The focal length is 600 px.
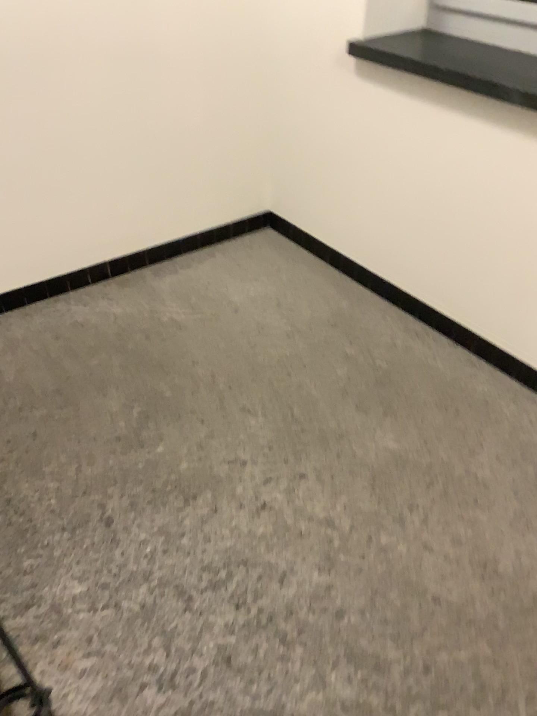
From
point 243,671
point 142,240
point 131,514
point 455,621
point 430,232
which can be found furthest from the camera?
point 142,240

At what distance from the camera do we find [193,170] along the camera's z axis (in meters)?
2.84

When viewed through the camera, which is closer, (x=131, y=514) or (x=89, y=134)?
(x=131, y=514)

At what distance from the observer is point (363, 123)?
243 cm

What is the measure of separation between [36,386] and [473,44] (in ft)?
6.85

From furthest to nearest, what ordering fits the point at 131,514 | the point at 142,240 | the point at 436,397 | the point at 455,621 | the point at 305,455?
1. the point at 142,240
2. the point at 436,397
3. the point at 305,455
4. the point at 131,514
5. the point at 455,621

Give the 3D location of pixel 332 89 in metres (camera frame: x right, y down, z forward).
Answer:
(0.27, -1.09, 2.49)

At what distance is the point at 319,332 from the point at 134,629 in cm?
139

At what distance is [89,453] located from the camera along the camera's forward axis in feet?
6.52

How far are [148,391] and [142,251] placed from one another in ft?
3.07

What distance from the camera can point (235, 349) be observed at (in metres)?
2.43

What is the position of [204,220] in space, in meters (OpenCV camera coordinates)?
(-0.32, -0.66, 3.04)

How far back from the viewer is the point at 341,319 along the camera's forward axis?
2598 mm

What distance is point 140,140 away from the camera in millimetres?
2590

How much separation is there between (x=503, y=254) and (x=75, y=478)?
1.64 metres

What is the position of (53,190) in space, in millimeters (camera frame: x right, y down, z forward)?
(-887, -663, 2469)

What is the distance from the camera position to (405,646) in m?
1.50

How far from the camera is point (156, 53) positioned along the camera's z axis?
2438mm

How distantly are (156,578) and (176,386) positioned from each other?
79 centimetres

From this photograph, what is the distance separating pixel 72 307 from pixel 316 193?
1246 millimetres

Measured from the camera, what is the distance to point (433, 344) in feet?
8.05

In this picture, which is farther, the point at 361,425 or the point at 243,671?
the point at 361,425
